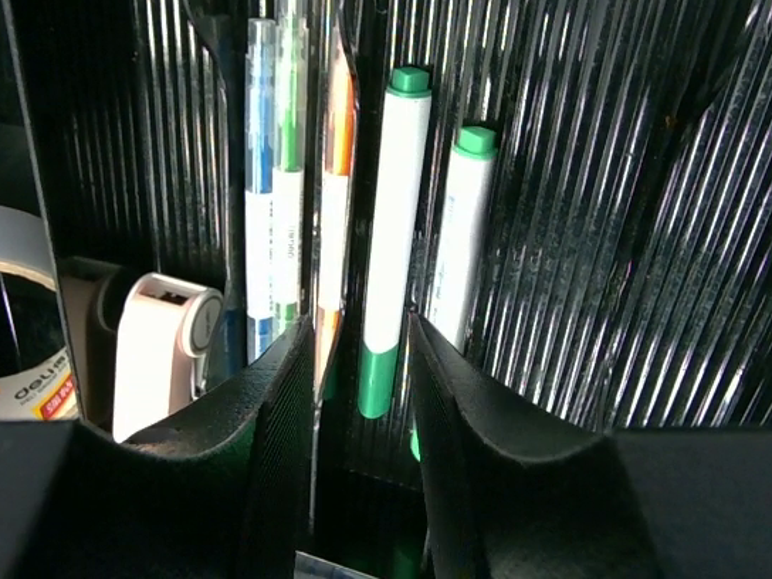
Suppose the right side of the image were blacked out. Would the part of the black tray @ [612, 182] be hidden?
Answer: Yes.
Which way would a fan aimed from the green-capped pen @ [392, 237] at the small pale block @ [165, 345] push the air, right or left as seen by the camera?
Answer: Left.
Sliding a ruler held flat across the picture from its top edge downward, which of the green-capped pen @ [392, 237] or the small pale block @ [165, 345] does the ruler reach first?
Answer: The green-capped pen.
To slide the green-capped pen @ [392, 237] until it touches the small pale block @ [165, 345], which way, left or right, must the green-capped pen @ [392, 237] be pushed as seen in the image?
Answer: Left.
